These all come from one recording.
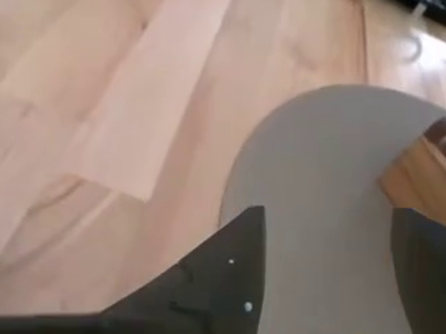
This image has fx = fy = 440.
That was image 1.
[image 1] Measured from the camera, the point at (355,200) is 11.0in away.
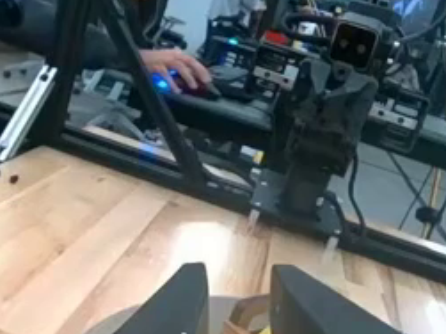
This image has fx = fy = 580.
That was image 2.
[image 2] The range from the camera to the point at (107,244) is 22.0in.
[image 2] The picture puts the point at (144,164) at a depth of 31.0in.
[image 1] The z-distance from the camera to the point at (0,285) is 7.3in.
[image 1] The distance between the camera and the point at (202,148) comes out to 10.4in.
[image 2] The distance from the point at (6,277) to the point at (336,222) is 18.2in.
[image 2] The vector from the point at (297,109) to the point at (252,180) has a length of 11.0in.
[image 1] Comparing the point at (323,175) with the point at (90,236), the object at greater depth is the point at (323,175).
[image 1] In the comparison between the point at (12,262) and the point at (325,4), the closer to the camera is the point at (12,262).
